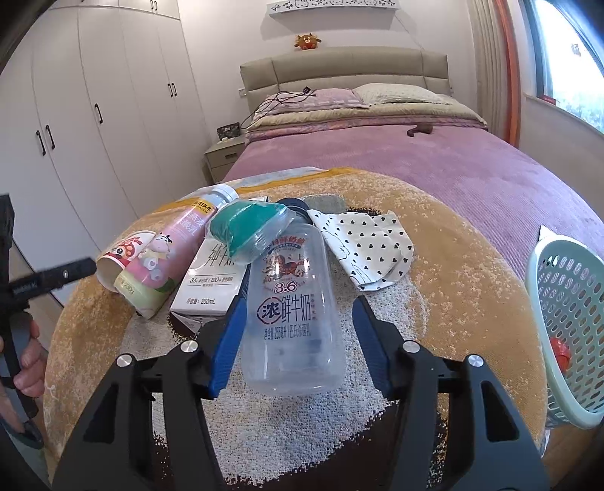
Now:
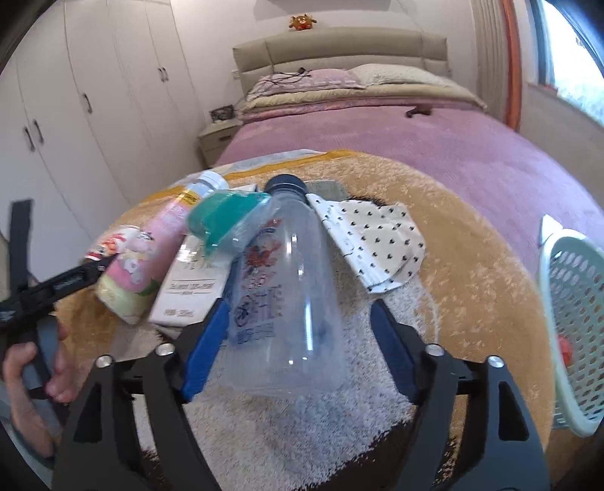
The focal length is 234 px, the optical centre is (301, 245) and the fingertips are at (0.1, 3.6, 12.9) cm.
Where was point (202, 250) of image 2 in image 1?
[223, 250]
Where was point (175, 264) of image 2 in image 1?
[192, 264]
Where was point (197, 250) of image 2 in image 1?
[216, 251]
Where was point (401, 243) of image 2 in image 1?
[391, 247]
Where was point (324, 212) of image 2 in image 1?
[323, 224]
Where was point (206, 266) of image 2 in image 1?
[225, 264]
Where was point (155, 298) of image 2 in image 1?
[172, 294]
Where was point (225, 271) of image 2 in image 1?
[242, 269]
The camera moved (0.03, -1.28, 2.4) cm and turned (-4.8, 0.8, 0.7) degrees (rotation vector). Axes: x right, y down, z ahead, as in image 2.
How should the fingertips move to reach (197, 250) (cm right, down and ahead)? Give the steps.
In image 1: (216, 251)
Lens distortion: small
With the camera's turn undone = (216, 251) rotated by (4.8, -0.8, -0.7) degrees = (212, 232)
Shift in y = 232 - 250 = -18 px
Pixels from centre = 232 - 245 = -13 px
Depth = (focal length · move down - pixels from centre · move ahead) / shift = (234 · (-1.28) - (-13) · 2.4) / (-18) = (-299.52 - (-31.2)) / (-18) = -268.32 / (-18) = 14.9 cm
Right of the camera ≈ -7.1 cm
Down from the camera ≈ 0.3 cm
Offset = (right, down, depth) - fingertips = (-7.1, 0.3, 14.9) - (0.1, 3.6, 12.9) = (-7.2, -3.3, 2.0) cm
Would the fingertips close on that exact spot? no
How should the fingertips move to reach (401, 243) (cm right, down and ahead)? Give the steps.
In image 1: (391, 247)
Lens distortion: small
With the camera's turn undone = (391, 247) rotated by (4.8, -0.8, -0.7) degrees = (387, 226)
Shift in y = 226 - 243 = -17 px
Pixels from centre = 226 - 245 = -19 px
Depth = (focal length · move down - pixels from centre · move ahead) / shift = (234 · (-1.28) - (-19) · 2.4) / (-17) = (-299.52 - (-45.6)) / (-17) = -253.92 / (-17) = 14.9 cm
Right of the camera ≈ 6.8 cm
Down from the camera ≈ -0.1 cm
Offset = (right, down, depth) - fingertips = (6.8, -0.1, 14.9) - (0.1, 3.6, 12.9) = (6.7, -3.7, 2.0) cm
Would the fingertips close on that exact spot? no
